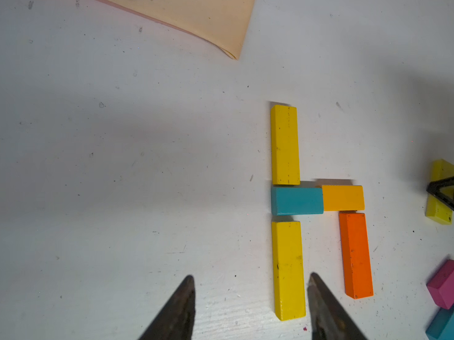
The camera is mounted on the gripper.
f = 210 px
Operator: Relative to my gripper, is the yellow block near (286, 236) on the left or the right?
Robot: That's right.
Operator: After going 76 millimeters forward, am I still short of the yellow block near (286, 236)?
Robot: Yes.
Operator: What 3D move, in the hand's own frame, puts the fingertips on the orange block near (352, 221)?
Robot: It's 125 millimeters to the right, 81 millimeters down and 133 millimeters forward.
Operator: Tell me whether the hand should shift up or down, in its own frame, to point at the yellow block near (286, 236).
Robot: Move down.
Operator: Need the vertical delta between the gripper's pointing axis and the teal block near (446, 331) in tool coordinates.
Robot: Estimate: 208 millimeters down.
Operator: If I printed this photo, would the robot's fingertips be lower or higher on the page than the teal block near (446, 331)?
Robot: In the photo, the robot's fingertips appear higher than the teal block near (446, 331).
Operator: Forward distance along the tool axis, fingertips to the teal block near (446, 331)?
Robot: Something like 83 millimeters.
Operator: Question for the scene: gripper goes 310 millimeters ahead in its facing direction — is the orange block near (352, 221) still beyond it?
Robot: No.
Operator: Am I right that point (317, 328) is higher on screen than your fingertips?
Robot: No.
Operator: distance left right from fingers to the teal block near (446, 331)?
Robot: About 252 millimeters to the right.
